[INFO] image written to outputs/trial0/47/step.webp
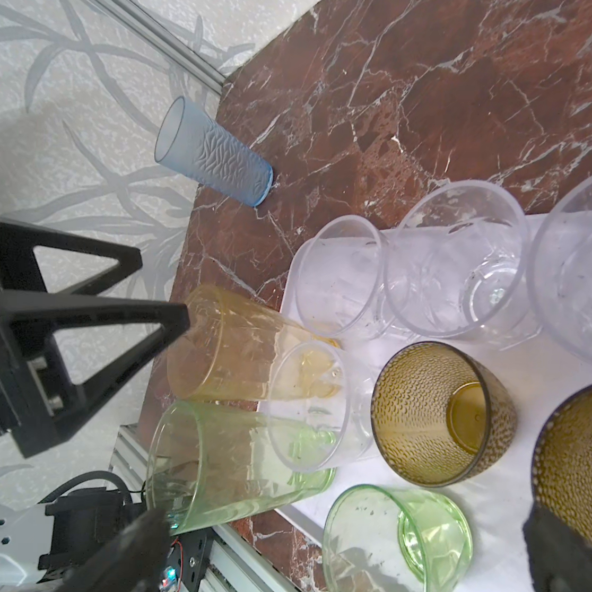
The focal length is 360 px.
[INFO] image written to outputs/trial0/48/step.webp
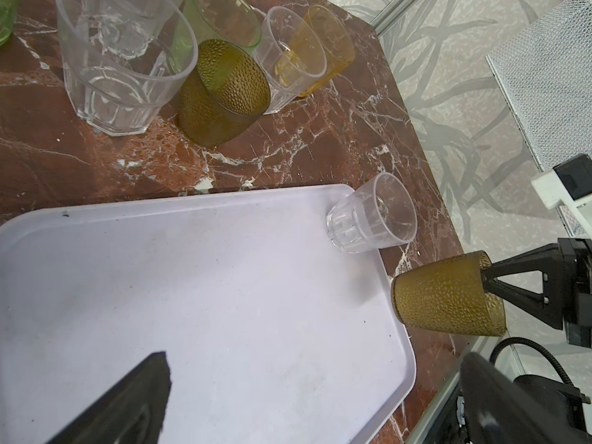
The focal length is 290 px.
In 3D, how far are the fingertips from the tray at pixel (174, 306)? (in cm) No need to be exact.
about 18 cm

